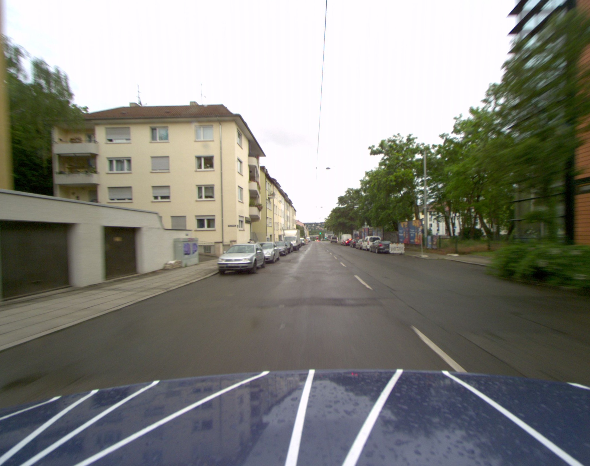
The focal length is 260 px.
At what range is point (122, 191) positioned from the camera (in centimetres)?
2698

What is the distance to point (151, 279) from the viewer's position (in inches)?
454

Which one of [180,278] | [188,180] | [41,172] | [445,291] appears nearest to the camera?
[445,291]

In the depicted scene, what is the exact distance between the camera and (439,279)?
38.6ft

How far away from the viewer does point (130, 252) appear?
38.1 ft

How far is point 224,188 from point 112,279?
16630mm

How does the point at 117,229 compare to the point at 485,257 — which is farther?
the point at 485,257

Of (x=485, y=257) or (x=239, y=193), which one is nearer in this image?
(x=485, y=257)

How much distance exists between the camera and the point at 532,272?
766 centimetres

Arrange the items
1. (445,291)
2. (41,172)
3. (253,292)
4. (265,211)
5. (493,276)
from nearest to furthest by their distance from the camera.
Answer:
(253,292), (445,291), (493,276), (41,172), (265,211)

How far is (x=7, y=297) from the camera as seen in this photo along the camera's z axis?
7123 millimetres

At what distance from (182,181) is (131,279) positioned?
55.8 ft

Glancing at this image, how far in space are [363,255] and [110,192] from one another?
88.0 feet

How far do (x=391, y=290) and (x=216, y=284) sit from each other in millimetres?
6717

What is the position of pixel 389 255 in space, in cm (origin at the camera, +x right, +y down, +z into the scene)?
(934, 221, 2482)

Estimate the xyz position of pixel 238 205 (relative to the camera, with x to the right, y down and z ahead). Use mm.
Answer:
(-5489, -2724, 26281)

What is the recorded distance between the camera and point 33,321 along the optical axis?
235 inches

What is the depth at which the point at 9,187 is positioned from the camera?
9.81 metres

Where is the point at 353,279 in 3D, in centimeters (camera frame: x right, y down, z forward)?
(289, 225, 1239)

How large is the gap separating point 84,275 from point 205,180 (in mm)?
18421

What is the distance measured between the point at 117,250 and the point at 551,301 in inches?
596

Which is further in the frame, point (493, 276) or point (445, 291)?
point (493, 276)

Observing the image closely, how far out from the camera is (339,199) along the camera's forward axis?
71392 mm
